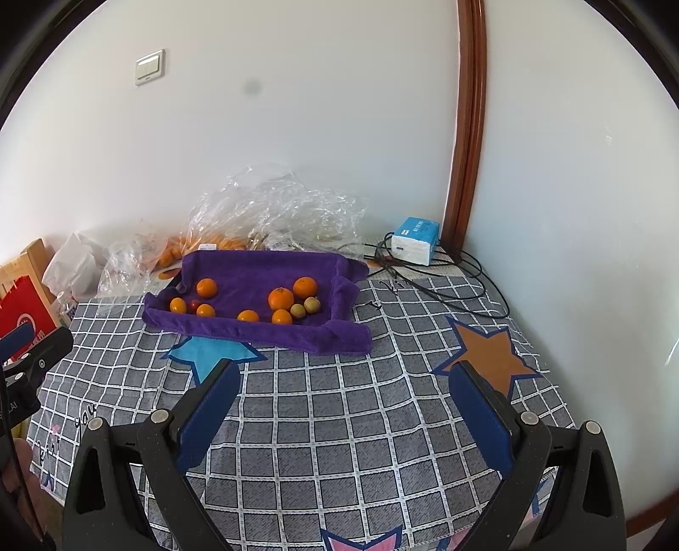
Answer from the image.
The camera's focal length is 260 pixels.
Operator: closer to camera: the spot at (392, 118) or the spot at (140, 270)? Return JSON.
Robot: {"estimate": "spot at (140, 270)"}
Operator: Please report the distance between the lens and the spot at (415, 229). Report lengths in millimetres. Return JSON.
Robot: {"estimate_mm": 576}
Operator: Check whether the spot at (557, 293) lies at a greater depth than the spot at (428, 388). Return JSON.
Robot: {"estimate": true}
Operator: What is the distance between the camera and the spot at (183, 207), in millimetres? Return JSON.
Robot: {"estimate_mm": 568}
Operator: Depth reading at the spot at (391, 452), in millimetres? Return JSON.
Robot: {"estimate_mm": 243}
